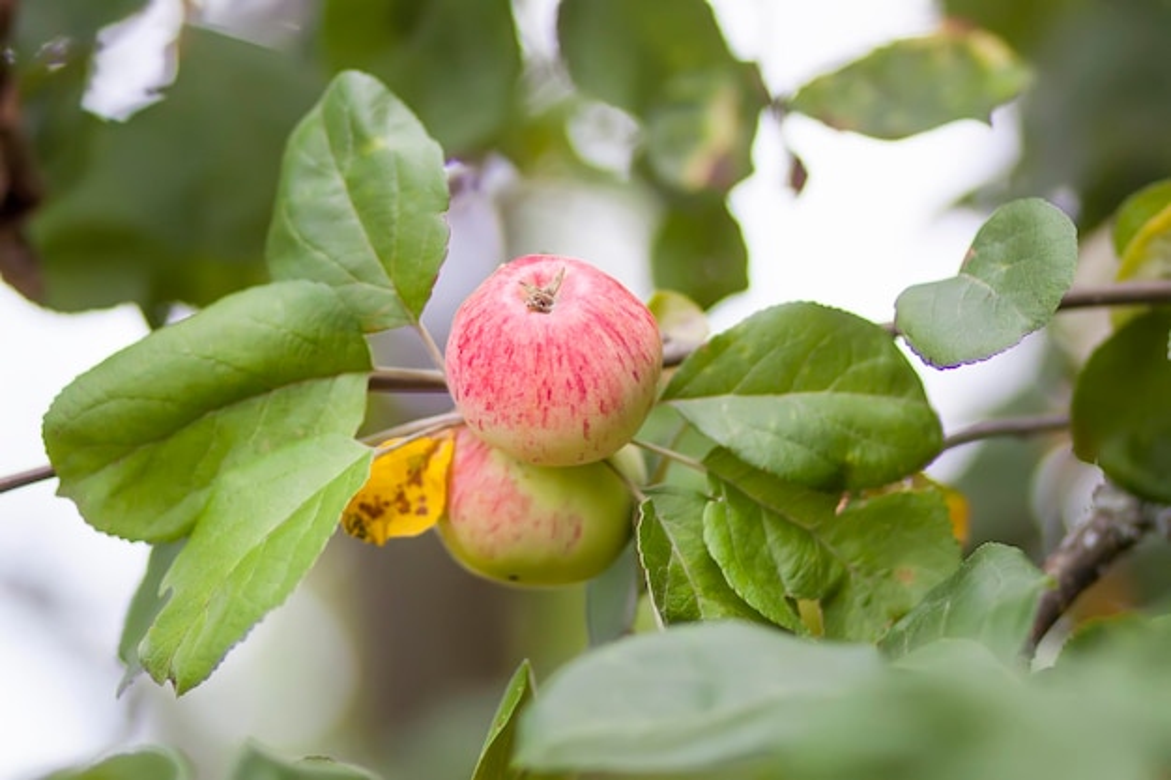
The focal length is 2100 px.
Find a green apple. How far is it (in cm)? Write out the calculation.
Position in the image: (535, 515)
Endpoints: (446, 513), (631, 519)
Size in pixels = sqrt((631 - 446)^2 + (519 - 513)^2) = 185 px
Physical size: about 5.4 cm
Depth = focal length * physical size / size in pixels = 2100 * 5.4 / 185 = 61.3 cm
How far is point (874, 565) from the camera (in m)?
0.592
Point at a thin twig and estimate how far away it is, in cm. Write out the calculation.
Position in the image: (1091, 552)
Endpoints: (1026, 651), (1136, 498)
Size in pixels = sqrt((1136 - 1026)^2 + (651 - 498)^2) = 188 px
Physical size: about 6.3 cm
Depth = focal length * physical size / size in pixels = 2100 * 6.3 / 188 = 70.4 cm
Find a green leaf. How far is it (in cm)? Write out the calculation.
Position in the image: (685, 700)
Endpoints: (520, 730), (880, 663)
Size in pixels = sqrt((880 - 520)^2 + (730 - 663)^2) = 366 px
Physical size: about 7.5 cm
Depth = focal length * physical size / size in pixels = 2100 * 7.5 / 366 = 43.0 cm
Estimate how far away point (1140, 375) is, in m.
0.682
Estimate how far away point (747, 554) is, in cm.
57.4
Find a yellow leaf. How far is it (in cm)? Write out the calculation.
Position in the image: (401, 491)
Endpoints: (358, 537), (451, 438)
Size in pixels = sqrt((451 - 358)^2 + (537 - 438)^2) = 136 px
Physical size: about 4.0 cm
Depth = focal length * physical size / size in pixels = 2100 * 4.0 / 136 = 61.8 cm
